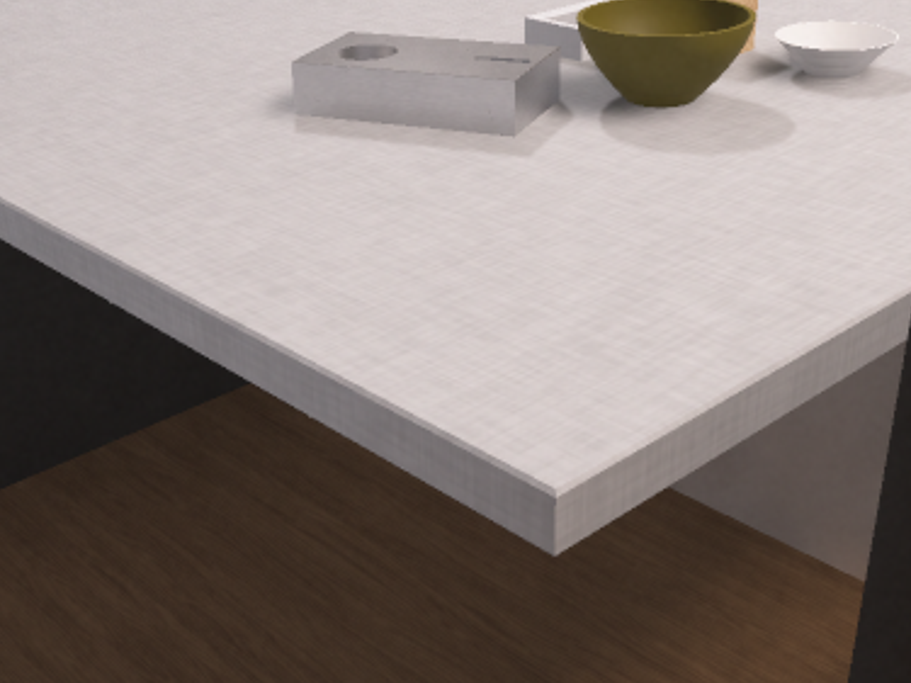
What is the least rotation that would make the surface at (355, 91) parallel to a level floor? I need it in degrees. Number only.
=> 90
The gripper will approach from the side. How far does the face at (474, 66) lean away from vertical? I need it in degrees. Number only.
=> 89
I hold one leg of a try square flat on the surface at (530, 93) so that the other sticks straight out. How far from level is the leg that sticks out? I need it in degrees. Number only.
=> 0
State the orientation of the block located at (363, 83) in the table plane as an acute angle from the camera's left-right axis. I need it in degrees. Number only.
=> 23
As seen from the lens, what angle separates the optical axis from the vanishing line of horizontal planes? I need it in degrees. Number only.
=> 27
